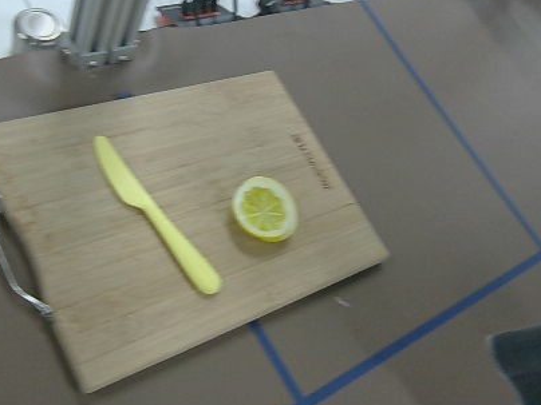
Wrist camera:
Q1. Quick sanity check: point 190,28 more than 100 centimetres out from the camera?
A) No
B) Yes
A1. A) No

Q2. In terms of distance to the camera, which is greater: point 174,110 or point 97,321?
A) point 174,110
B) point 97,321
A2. A) point 174,110

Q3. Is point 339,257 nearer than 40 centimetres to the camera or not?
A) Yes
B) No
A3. B) No

